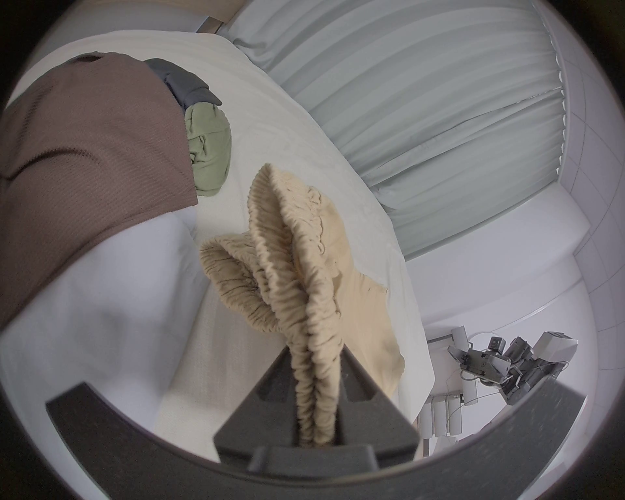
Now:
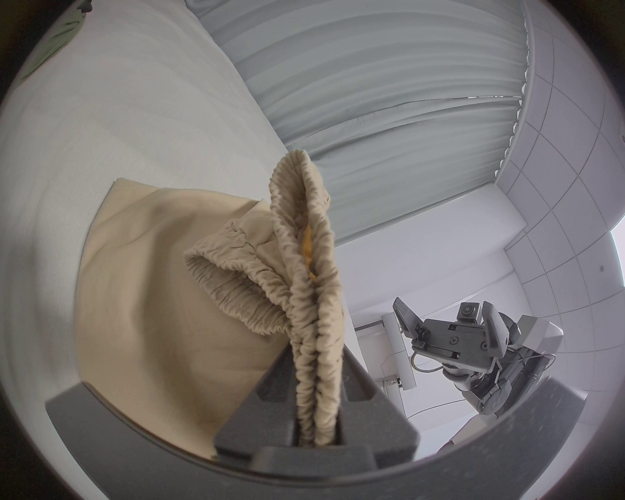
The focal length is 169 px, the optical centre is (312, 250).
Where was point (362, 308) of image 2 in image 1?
[433, 321]
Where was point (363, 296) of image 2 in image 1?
[434, 309]
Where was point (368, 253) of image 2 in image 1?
[439, 266]
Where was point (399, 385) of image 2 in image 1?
[462, 400]
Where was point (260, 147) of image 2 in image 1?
[354, 195]
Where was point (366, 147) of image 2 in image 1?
[432, 168]
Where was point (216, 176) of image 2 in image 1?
[352, 241]
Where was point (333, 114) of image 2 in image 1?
[399, 144]
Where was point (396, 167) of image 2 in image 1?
[462, 182]
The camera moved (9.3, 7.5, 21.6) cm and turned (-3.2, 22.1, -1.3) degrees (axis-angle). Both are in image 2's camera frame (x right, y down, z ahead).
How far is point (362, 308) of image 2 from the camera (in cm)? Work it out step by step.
In image 1: (433, 321)
Lens distortion: too large to triangulate
Depth by eye ≈ 209.7 cm
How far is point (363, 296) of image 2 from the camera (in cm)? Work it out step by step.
In image 1: (434, 309)
Lens distortion: too large to triangulate
Depth by eye ≈ 205.2 cm
